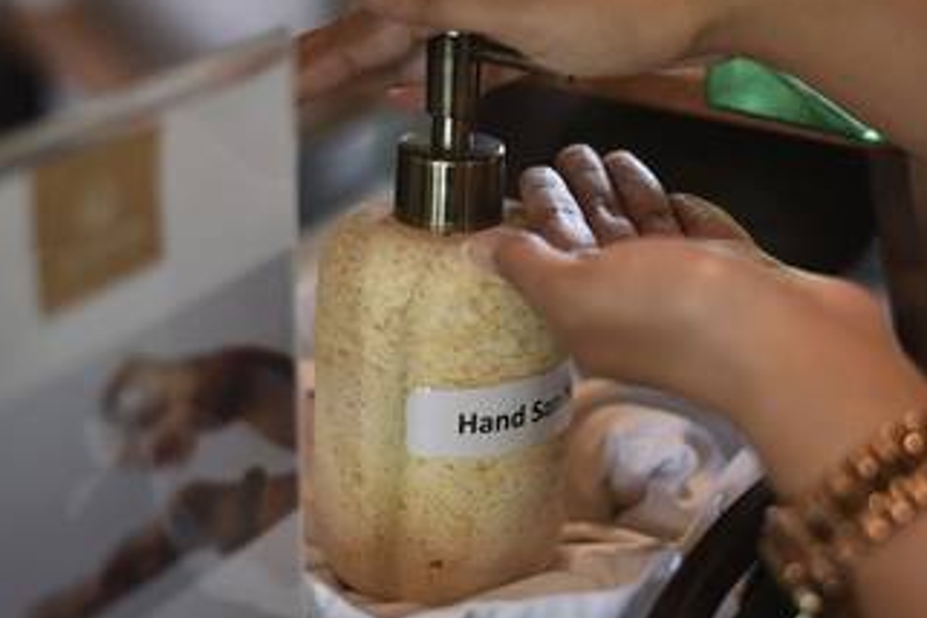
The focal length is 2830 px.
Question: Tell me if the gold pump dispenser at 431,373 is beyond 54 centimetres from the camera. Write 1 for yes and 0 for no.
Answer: 1

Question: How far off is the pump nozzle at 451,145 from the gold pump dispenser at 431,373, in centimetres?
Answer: 7.3 centimetres

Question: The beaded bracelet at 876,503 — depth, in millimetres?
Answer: 794 millimetres

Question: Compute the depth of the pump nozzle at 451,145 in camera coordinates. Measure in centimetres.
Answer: 90.5 centimetres

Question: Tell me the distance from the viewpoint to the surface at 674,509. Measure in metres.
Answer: 0.981 metres

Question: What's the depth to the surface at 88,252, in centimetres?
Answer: 75.0 centimetres

